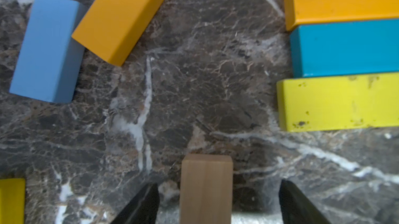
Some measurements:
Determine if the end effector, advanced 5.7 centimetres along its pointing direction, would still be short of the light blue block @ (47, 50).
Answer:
no
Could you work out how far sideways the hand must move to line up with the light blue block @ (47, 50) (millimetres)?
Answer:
left: 103 millimetres
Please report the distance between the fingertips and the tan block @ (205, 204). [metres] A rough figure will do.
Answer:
0.01 metres
